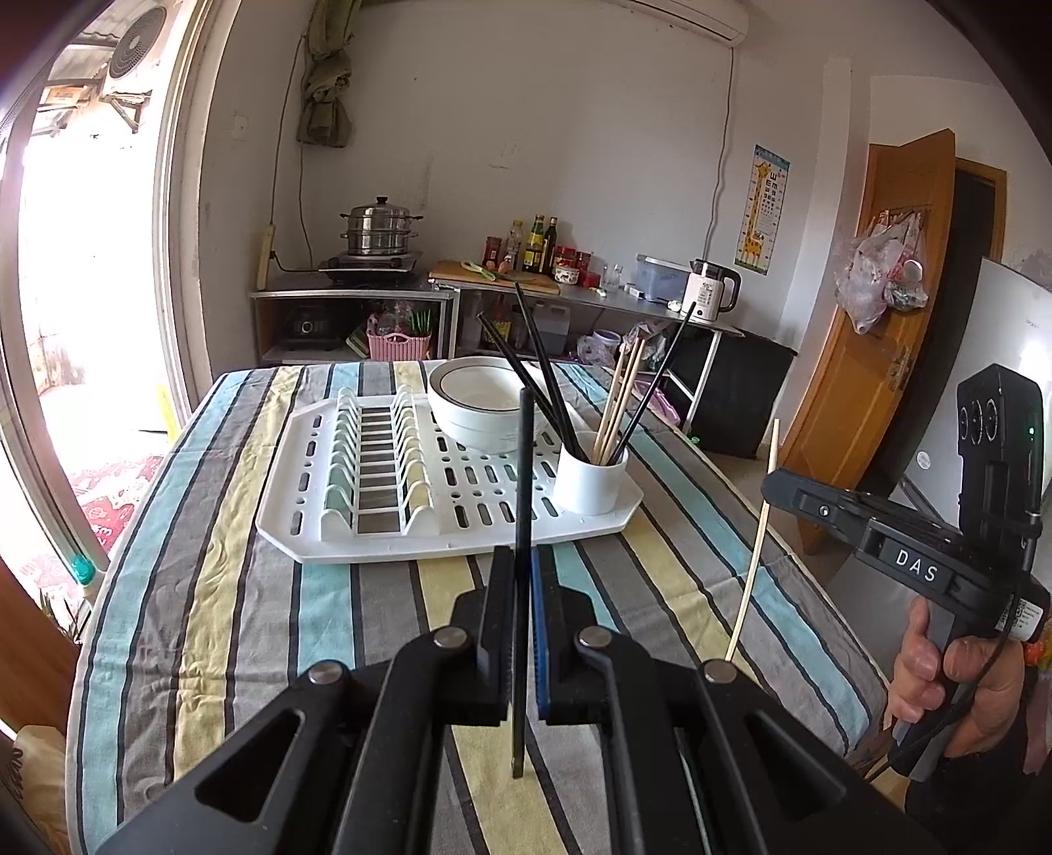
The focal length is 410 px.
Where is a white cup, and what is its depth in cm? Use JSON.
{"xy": [586, 488], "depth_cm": 38.6}
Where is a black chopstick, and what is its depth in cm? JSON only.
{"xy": [619, 449], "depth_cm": 40.3}
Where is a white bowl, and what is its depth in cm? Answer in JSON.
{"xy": [461, 411], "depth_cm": 41.1}
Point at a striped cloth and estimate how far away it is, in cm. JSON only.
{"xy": [206, 619], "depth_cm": 23.0}
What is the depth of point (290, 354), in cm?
130.3
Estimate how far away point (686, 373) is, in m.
1.73
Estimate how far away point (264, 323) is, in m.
1.22
